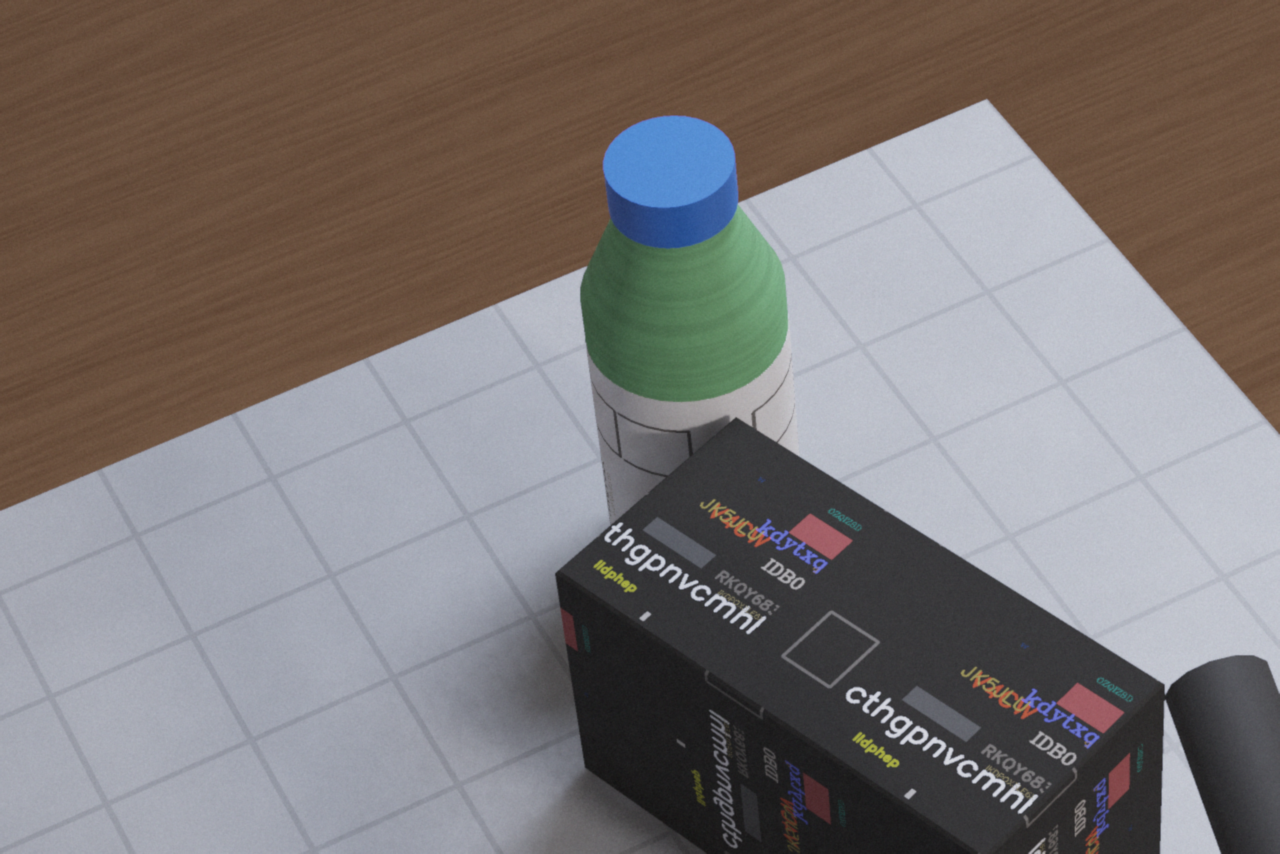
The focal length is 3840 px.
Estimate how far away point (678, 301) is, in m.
0.883
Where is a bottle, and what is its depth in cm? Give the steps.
Location: (680, 309)
Endpoints: (659, 118), (703, 444)
Apparent span = √((703 - 659)² + (444 - 118)²) = 329 px
Real span ≈ 8.0 cm
Distance = focal length × real span / apparent span = 3840 × 8.0 / 329 = 93.4 cm
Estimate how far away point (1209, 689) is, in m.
0.750
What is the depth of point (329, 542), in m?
0.986
